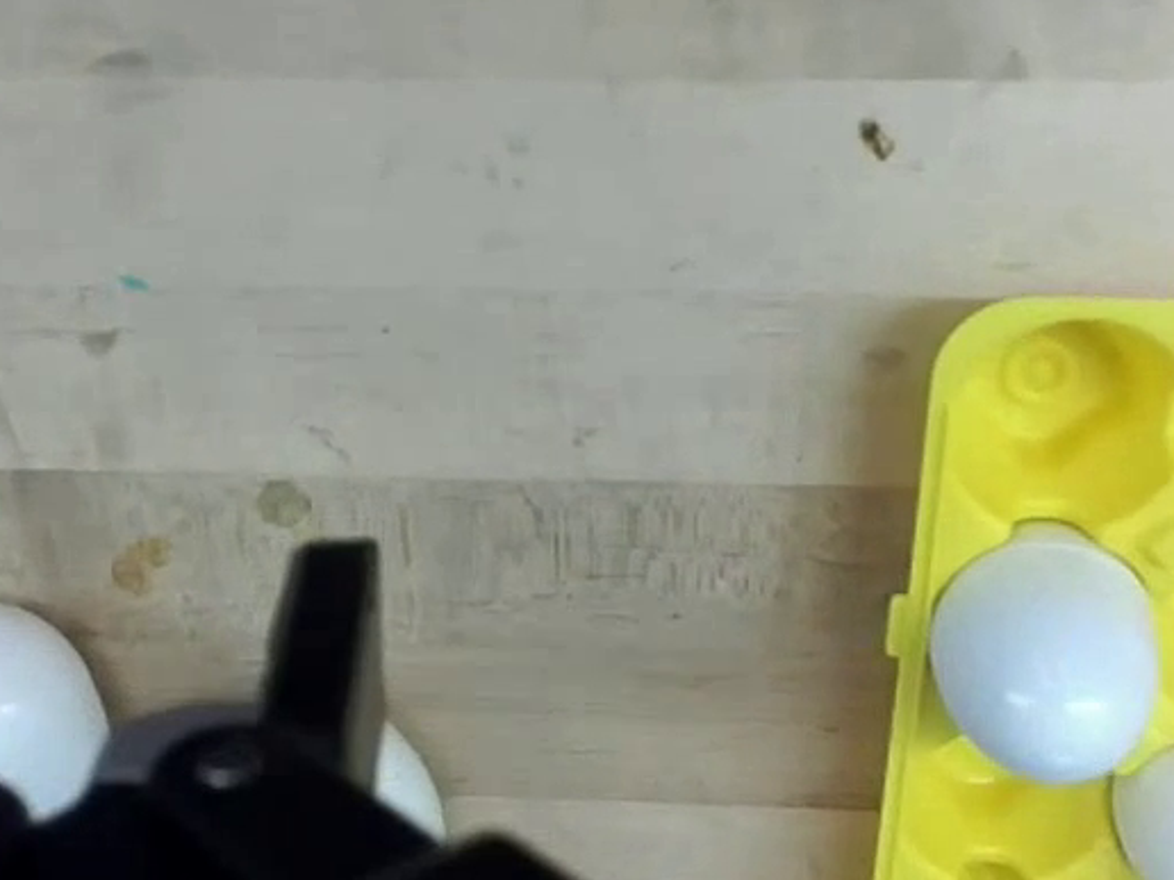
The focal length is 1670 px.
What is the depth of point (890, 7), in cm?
31.8
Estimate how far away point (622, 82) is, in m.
0.33
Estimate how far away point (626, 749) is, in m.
0.41
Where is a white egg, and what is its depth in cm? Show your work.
Pixel: (1043, 631)
Edge pixels: (964, 569), (1136, 741)
Size in the image = √((1136 − 964)² + (741 − 569)²) = 243 px
Physical size ≈ 4.6 cm
Depth = focal length × physical size / size in the image = 1670 × 4.6 / 243 = 31.6 cm
